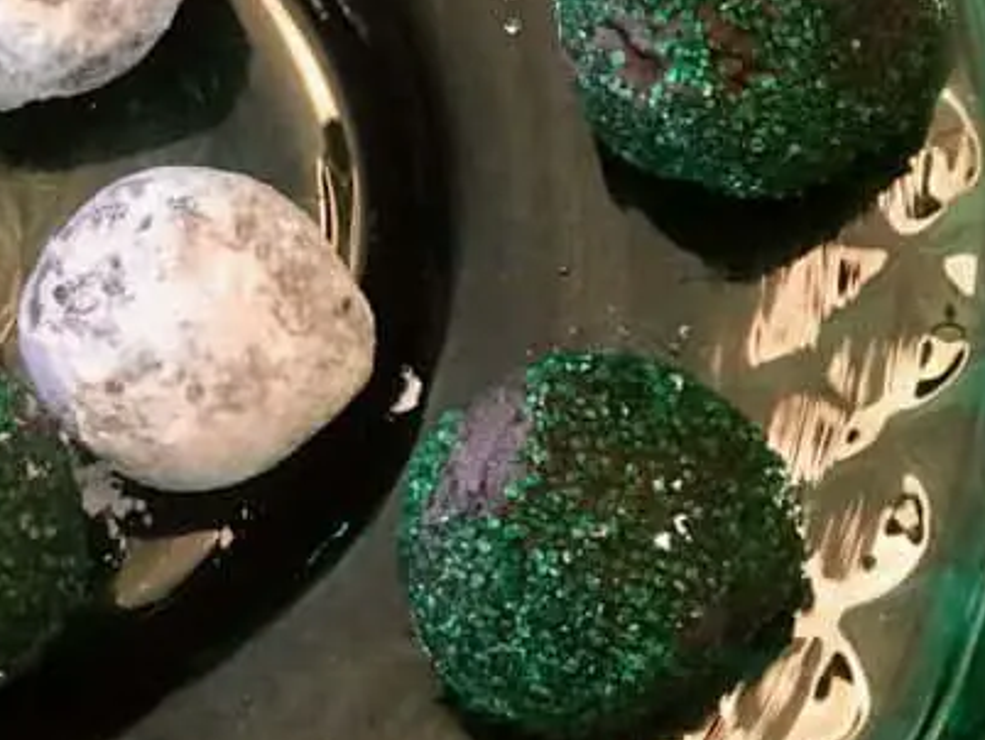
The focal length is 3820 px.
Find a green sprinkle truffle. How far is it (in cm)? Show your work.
Position in the image: (594, 547)
Endpoints: (407, 599), (790, 493)
Span in the image = sqrt((790 - 407)**2 + (599 - 493)**2) = 397 px
Physical span ~ 3.1 cm
Depth = focal length * physical span / span in the image = 3820 * 3.1 / 397 = 29.8 cm
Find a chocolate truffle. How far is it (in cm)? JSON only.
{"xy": [751, 8], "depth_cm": 29.7}
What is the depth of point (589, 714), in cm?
29.8
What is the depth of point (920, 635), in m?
0.31
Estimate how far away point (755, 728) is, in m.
0.31
